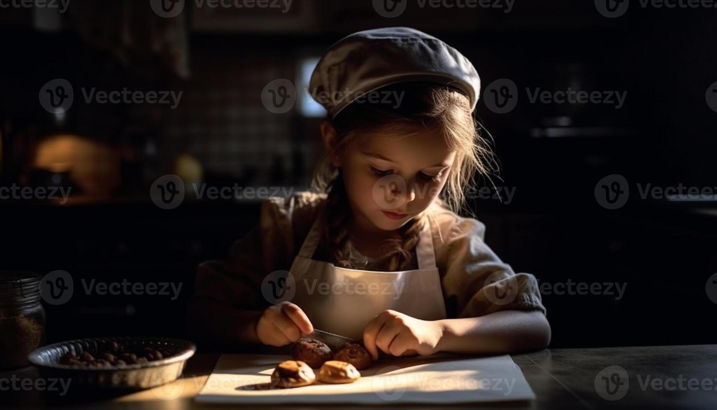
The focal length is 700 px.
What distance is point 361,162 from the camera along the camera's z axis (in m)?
1.13

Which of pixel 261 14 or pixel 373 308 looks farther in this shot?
pixel 261 14

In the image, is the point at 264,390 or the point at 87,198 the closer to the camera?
the point at 264,390

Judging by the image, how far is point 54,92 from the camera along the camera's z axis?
10.5ft

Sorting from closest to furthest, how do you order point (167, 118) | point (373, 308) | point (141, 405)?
point (141, 405), point (373, 308), point (167, 118)

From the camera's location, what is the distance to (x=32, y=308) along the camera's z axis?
958 millimetres

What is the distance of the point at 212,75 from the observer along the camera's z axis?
3.34 metres

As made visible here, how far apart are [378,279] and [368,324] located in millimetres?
114

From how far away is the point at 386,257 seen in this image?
1.28m

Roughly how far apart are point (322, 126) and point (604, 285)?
1646 mm

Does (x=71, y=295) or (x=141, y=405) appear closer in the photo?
(x=141, y=405)

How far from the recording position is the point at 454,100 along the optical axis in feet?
3.73

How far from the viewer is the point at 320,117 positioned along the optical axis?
332 centimetres

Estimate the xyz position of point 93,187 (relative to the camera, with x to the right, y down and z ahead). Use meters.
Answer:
(-1.18, -0.08, 3.14)

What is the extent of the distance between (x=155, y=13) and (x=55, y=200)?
2.83 ft

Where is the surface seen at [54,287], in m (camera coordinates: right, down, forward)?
(-1.21, 0.33, 2.81)

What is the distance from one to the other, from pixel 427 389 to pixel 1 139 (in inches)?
107

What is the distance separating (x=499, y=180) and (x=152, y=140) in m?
1.58

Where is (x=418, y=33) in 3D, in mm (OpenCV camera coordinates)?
(96, -276, 1135)

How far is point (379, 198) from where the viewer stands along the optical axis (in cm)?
112

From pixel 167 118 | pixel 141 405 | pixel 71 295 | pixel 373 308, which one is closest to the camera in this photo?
pixel 141 405

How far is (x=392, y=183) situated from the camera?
3.58 ft

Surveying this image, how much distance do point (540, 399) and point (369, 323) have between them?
0.29 meters
